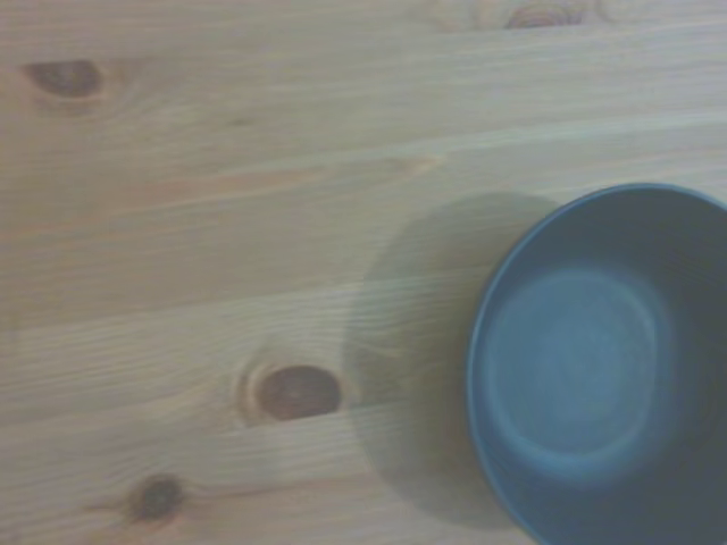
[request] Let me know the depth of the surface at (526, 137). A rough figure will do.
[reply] 11 inches or so.
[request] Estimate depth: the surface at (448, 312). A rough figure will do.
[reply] Close to 11 inches.
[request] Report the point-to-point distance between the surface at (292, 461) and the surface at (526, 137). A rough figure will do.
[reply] 6 inches
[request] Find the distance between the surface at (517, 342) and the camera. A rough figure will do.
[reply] 11 inches.
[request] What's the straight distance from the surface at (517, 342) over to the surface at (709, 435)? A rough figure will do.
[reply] Best guess: 3 inches.
